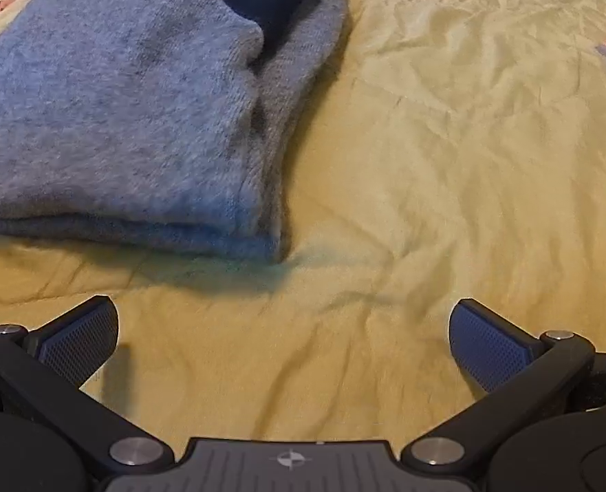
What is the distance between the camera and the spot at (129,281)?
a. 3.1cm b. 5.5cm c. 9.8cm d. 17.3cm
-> d
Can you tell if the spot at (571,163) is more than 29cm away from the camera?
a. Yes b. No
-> b
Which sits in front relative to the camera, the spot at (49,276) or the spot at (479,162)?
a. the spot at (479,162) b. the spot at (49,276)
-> b
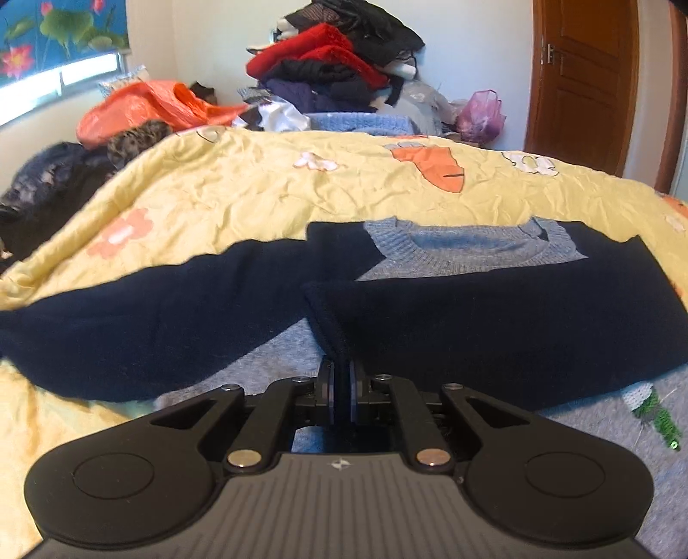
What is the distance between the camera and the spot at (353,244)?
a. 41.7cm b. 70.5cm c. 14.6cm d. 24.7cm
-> d
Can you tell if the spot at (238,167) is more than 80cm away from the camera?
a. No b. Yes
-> a
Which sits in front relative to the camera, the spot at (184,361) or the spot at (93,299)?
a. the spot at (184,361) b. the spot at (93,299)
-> a
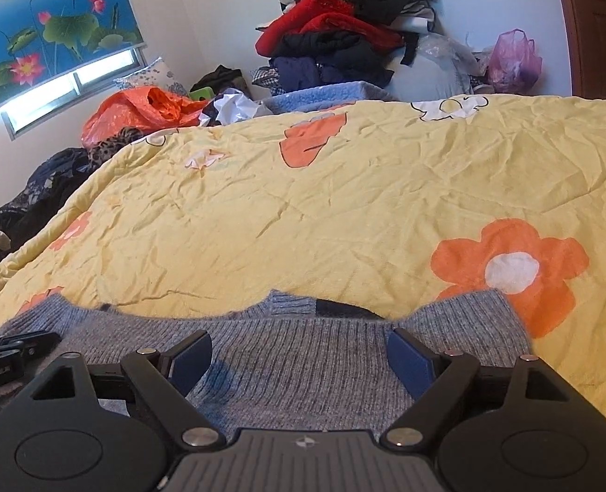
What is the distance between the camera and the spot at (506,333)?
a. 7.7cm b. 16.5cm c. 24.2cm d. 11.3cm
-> d
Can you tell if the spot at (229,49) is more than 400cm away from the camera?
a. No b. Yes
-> a
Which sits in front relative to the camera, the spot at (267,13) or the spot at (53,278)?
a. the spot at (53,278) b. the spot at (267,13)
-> a
